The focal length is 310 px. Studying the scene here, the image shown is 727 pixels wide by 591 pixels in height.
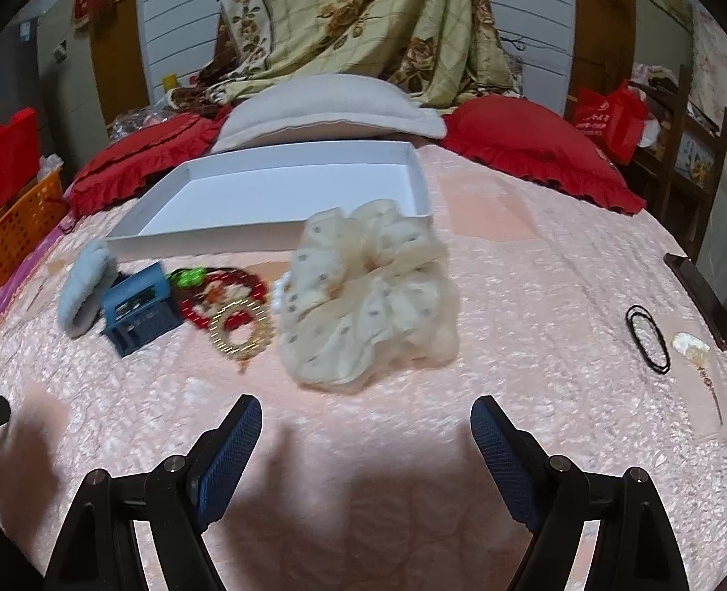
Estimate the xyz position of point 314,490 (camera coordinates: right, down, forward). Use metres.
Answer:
(-0.023, 0.089, 0.119)

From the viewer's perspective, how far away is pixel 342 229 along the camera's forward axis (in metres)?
0.194

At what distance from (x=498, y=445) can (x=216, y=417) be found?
0.140 meters

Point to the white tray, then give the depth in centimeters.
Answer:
(208, 236), 23.8 centimeters

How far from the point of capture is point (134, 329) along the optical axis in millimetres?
171

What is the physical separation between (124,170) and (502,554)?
0.618 metres

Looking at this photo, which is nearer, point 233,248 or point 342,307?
point 342,307

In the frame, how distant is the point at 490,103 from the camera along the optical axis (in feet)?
1.496

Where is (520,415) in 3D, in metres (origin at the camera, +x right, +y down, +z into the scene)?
(0.086, 0.064, 0.142)

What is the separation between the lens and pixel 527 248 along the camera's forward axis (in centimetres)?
24.7

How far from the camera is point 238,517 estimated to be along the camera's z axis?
0.107 meters

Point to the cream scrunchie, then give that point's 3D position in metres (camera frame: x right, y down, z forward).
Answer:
(369, 293), at (0.003, -0.001, 0.158)

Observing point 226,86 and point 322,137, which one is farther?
point 226,86

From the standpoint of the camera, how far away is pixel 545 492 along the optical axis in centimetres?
5.6

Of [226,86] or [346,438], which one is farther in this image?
[226,86]

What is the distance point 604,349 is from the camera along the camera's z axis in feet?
0.551

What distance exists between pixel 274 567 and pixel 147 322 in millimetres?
174

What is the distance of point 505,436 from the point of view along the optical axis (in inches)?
3.17

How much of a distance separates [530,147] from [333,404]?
0.453m
